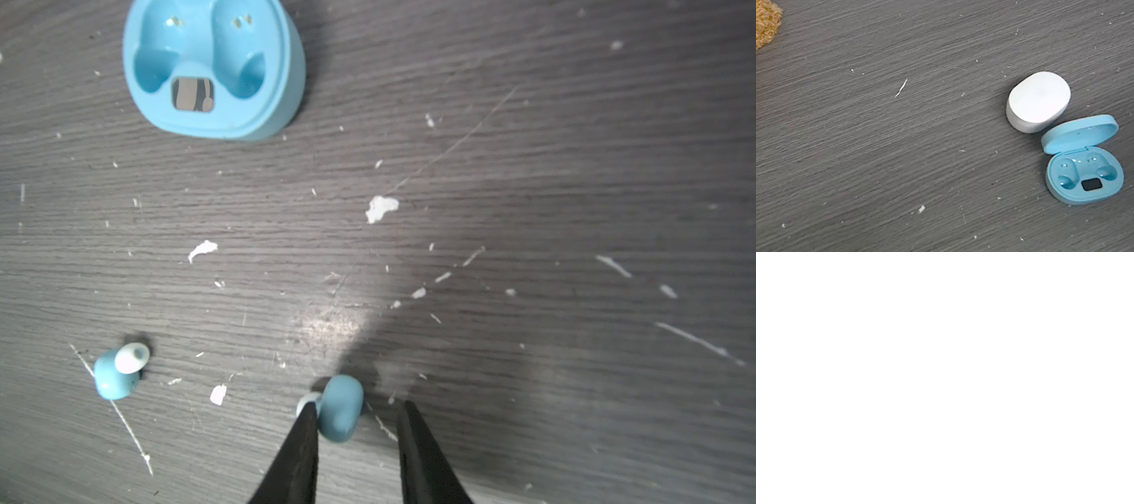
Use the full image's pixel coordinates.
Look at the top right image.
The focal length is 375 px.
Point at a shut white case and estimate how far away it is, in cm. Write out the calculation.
Position in the image: (1038, 100)
Edges: (1009, 122), (1065, 80)
Size in pixels = sqrt((1065 - 1009)**2 + (122 - 80)**2) = 70 px
Physical size ~ 6.3 cm
Depth = focal length * physical size / size in pixels = 375 * 6.3 / 70 = 33.8 cm
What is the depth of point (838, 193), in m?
0.325
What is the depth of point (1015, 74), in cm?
37.9
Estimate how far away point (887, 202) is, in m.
0.318
